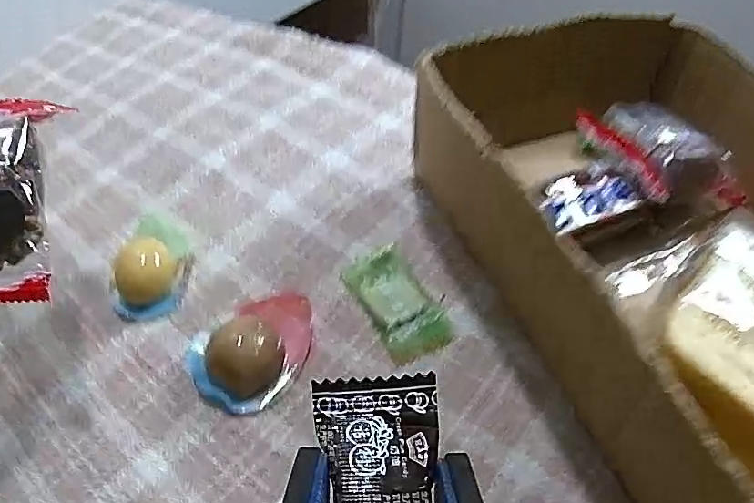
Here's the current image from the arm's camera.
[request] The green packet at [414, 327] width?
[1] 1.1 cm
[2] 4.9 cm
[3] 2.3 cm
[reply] 3
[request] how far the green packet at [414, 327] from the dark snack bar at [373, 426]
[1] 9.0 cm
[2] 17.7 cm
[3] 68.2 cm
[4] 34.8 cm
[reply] 1
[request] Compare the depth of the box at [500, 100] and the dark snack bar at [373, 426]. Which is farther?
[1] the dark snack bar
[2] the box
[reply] 2
